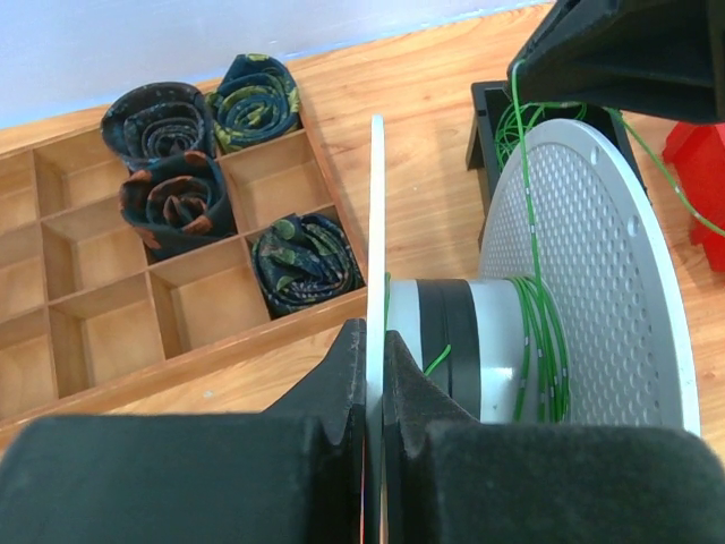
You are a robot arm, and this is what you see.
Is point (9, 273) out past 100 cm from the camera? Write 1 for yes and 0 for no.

0

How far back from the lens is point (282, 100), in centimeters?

47.2 cm

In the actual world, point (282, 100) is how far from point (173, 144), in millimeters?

116 mm

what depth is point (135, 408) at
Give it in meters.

0.413 m

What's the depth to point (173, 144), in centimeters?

48.5 cm

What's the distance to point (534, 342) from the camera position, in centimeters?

15.6 cm

